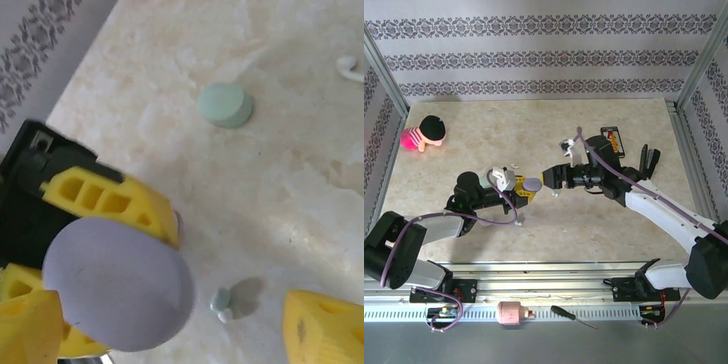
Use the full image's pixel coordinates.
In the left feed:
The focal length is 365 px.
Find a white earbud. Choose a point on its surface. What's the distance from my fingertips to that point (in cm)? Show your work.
Where the fingertips would meet: pixel (172, 308), depth ≈ 9.3 cm
White earbud: pixel (347, 65), depth ≈ 30.9 cm
Ahead = object depth − fingertip depth = 30.9 − 9.3 = 21.6 cm
Right of the fingertips ≈ 15.1 cm
Down from the fingertips ≈ -12.5 cm
Straight-line distance = √(ahead² + right² + down²) = √(21.6² + 15.1² + (-12.5)²) = 29.2 cm
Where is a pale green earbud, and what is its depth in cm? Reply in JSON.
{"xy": [224, 301], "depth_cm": 30.4}
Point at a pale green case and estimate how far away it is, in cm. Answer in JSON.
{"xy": [225, 104], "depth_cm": 35.9}
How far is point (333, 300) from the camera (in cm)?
8.3
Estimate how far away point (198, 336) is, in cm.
32.0
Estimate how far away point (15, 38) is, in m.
0.620
